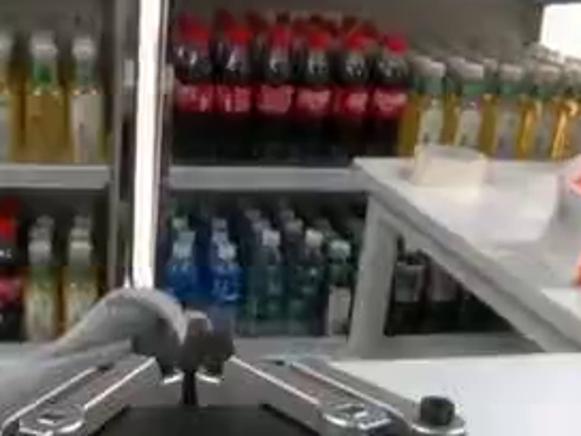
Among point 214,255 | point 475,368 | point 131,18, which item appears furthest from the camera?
point 214,255

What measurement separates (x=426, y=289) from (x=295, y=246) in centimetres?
27.3

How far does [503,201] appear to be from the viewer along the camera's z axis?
0.98m

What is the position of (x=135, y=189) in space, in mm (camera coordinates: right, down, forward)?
(-243, -45, 1080)

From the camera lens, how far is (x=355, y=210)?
4.938ft

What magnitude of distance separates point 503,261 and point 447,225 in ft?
0.33

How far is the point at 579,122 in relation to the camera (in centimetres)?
141.2

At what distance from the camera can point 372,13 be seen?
5.082 ft

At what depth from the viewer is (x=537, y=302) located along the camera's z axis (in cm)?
71.6

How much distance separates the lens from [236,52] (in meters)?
1.20

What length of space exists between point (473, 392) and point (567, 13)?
1307 mm

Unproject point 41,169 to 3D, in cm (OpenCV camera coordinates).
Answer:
(-40.7, -7.8, 110.7)

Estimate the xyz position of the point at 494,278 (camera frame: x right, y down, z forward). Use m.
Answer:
(0.204, 0.062, 0.777)

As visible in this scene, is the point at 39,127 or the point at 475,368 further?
the point at 39,127

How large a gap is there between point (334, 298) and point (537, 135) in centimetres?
47.4

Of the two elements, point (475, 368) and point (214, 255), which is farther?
point (214, 255)

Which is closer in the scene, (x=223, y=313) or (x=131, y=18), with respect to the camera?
(x=131, y=18)

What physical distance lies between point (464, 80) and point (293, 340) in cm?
55.9

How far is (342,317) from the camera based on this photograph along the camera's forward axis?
136.5cm

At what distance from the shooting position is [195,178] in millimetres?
1174

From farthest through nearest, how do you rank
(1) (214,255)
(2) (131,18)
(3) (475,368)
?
(1) (214,255) → (2) (131,18) → (3) (475,368)

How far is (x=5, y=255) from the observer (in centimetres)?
114.6

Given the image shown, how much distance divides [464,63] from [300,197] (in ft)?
1.32
